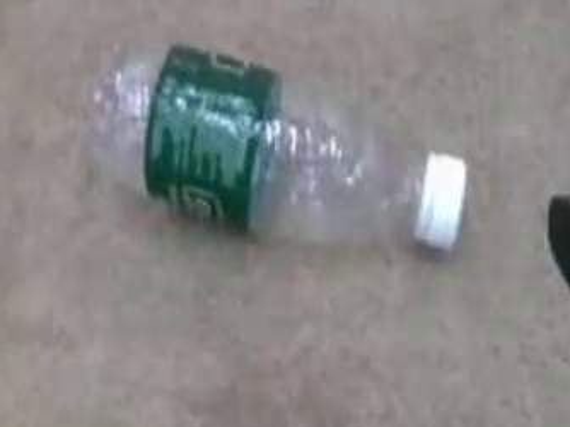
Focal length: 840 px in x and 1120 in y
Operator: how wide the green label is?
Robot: 5.2 cm
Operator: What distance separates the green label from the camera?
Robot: 37.7 cm
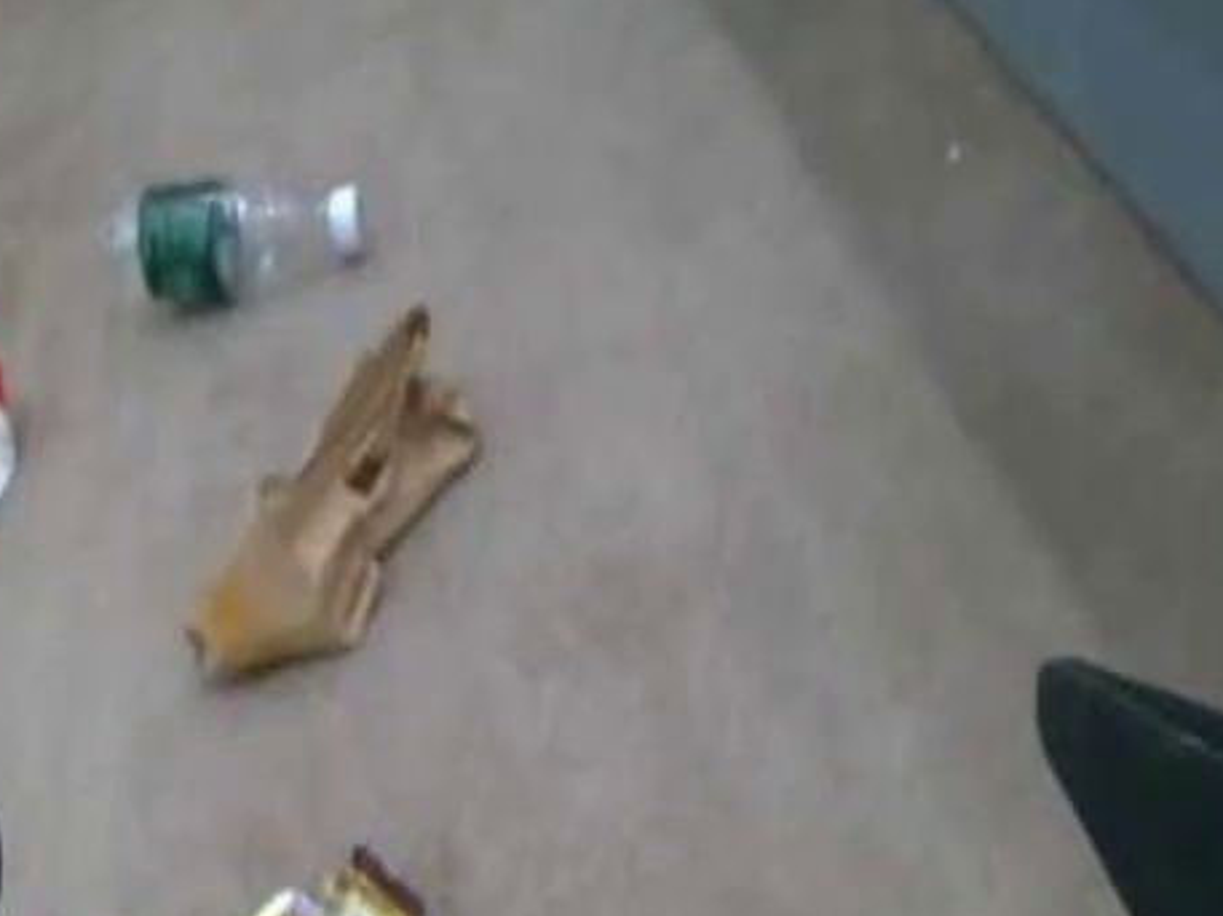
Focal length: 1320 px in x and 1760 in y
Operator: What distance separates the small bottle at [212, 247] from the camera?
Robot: 84.2 cm
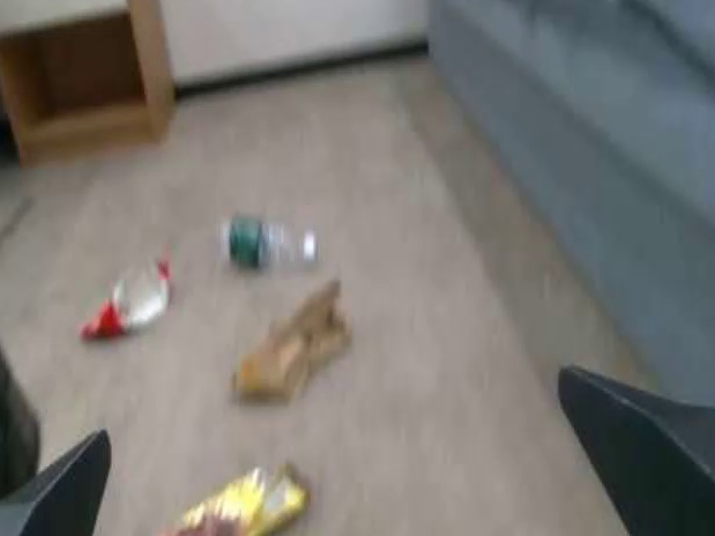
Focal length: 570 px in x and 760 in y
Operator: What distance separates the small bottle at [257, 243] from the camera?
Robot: 93.7 cm
